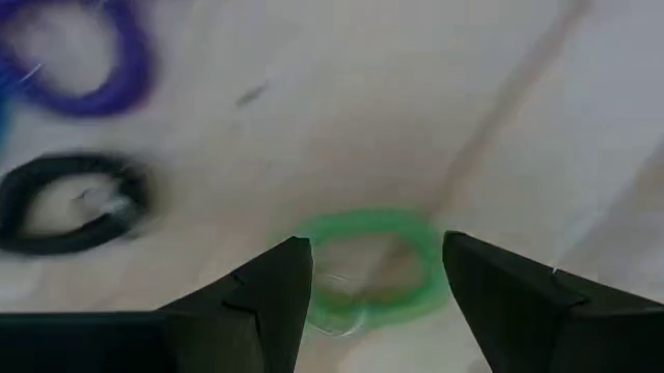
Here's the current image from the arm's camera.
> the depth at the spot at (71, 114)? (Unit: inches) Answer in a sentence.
The camera sees the spot at (71, 114) at a depth of 4.3 inches.
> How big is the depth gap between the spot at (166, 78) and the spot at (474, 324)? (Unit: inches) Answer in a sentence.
From the camera, the spot at (166, 78) is more distant than the spot at (474, 324) by 0.8 inches.
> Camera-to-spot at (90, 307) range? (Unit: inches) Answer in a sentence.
The image puts the spot at (90, 307) at a depth of 4.9 inches.
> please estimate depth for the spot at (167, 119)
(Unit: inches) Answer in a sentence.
Along the camera's viewing axis, the spot at (167, 119) is 4.3 inches out.
